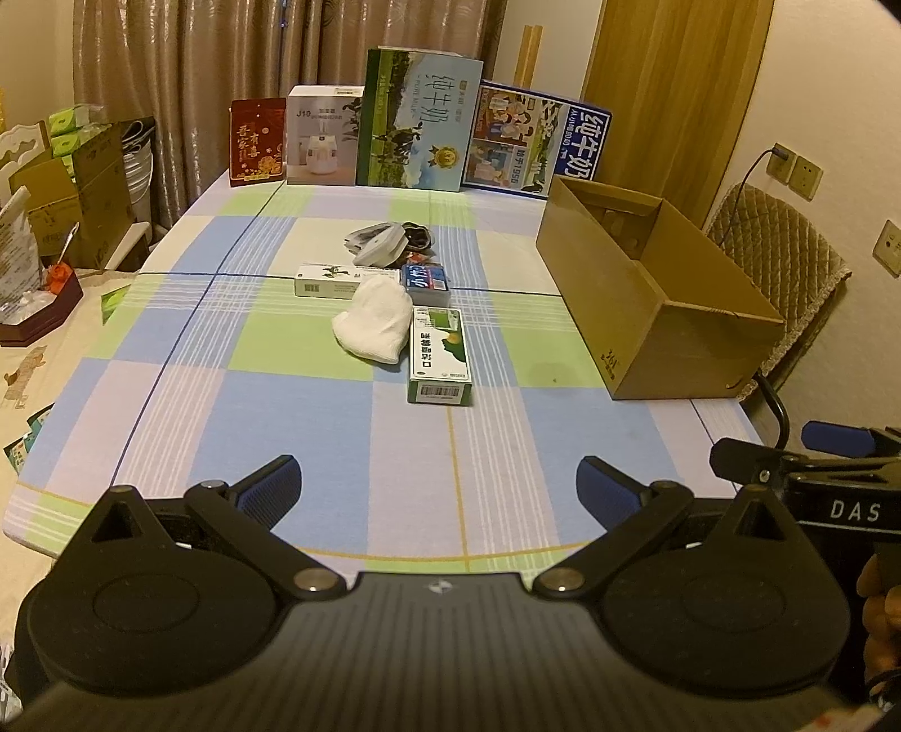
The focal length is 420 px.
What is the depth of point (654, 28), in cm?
63.0
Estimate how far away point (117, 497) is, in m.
0.070
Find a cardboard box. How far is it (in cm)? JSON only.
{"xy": [670, 321], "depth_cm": 35.4}
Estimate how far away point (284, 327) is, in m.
0.437
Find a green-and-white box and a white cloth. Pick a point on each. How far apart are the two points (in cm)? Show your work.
Green-and-white box: at (439, 367), depth ≈ 38.1 cm
White cloth: at (373, 329), depth ≈ 41.1 cm
Difference across the image ≈ 7.5 cm
Depth difference = 41.1 − 38.1 = 3.0 cm
Total distance = √(difference across the image² + depth difference²) = √(7.5² + 3.0²) = 8.1 cm
